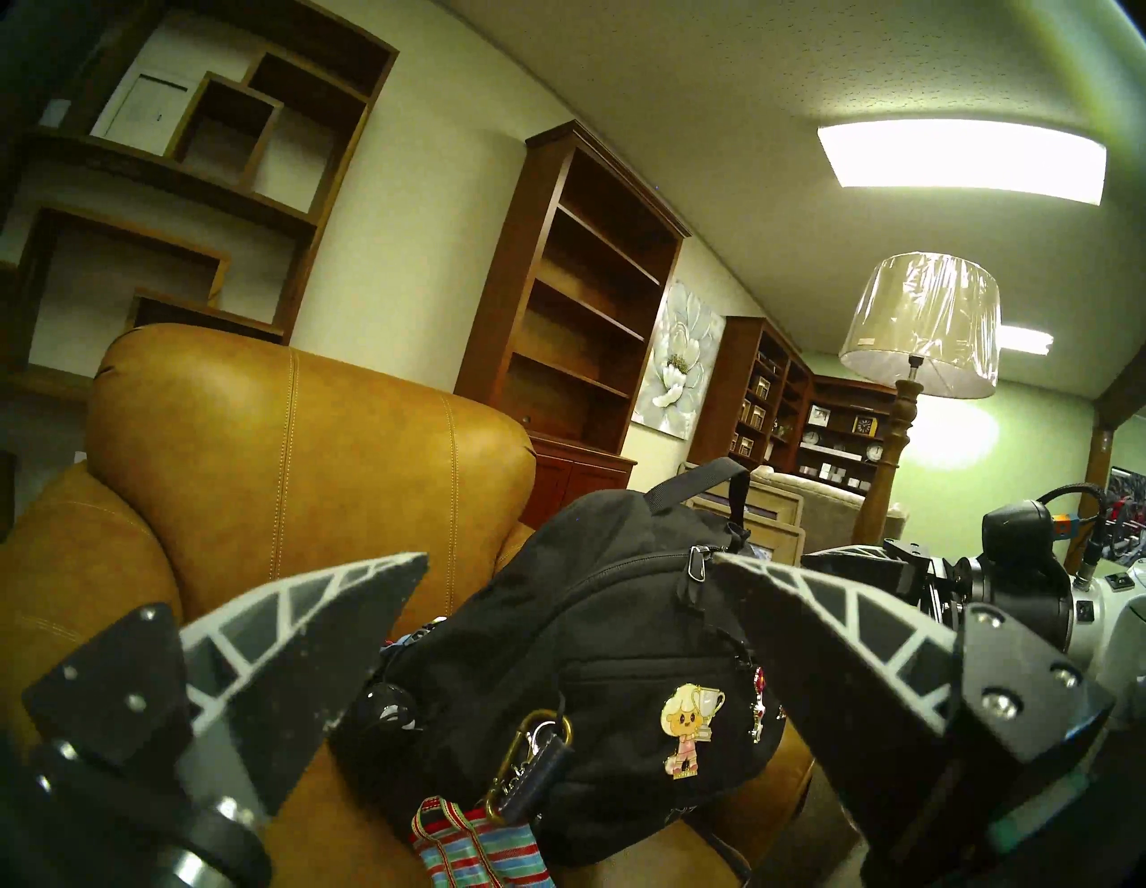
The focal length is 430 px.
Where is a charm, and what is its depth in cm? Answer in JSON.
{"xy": [686, 716], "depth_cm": 24.2}
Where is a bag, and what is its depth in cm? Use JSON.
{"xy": [602, 627], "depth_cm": 25.8}
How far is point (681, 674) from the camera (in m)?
0.250
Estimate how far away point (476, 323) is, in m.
1.919
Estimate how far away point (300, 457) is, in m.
0.610
